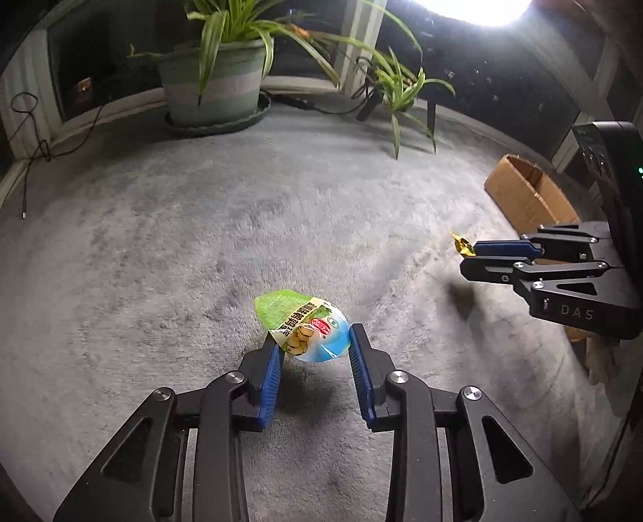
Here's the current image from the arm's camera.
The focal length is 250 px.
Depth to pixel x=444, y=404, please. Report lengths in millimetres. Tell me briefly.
Estimated at 64 mm.
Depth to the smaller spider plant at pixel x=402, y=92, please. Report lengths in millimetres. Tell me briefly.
Estimated at 249 mm.
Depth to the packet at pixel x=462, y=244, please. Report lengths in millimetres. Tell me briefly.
Estimated at 161 mm.
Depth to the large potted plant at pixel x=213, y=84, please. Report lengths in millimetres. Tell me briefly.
Estimated at 198 mm.
